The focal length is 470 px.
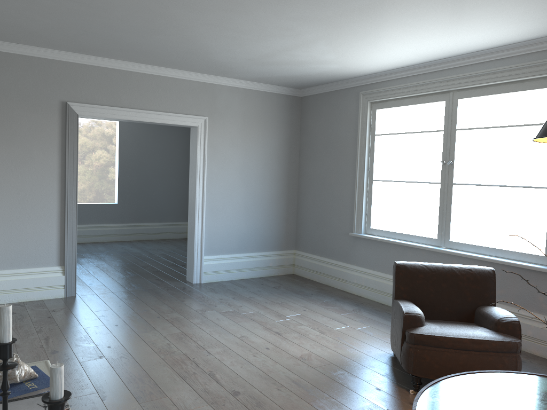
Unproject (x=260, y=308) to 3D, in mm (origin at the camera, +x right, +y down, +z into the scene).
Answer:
(-139, 1178, 5242)

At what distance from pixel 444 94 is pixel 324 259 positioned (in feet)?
8.94

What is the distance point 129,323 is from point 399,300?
255 cm

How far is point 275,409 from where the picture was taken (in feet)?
9.85

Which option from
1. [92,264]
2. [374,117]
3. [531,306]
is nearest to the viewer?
[531,306]

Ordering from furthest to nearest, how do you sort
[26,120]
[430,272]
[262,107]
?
[262,107], [26,120], [430,272]

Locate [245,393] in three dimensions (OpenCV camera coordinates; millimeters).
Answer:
(-186, 1295, 3206)

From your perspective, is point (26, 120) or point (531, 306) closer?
point (531, 306)

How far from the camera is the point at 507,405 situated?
2128 millimetres

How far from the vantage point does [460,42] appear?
4291mm

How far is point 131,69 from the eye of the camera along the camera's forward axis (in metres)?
5.63

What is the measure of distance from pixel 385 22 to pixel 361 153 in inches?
91.0

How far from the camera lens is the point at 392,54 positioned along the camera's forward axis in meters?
4.79

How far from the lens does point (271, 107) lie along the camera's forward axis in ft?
22.2

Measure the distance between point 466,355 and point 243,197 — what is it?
13.2 ft

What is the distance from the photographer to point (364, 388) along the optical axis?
3339 mm

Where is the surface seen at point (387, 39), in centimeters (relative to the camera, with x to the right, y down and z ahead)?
(103, -147, 428)

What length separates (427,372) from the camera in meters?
3.18

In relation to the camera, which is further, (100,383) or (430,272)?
(430,272)

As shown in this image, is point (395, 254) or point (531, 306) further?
point (395, 254)

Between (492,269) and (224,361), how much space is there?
228cm

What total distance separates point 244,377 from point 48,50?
158 inches

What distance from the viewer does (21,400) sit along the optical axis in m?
1.27
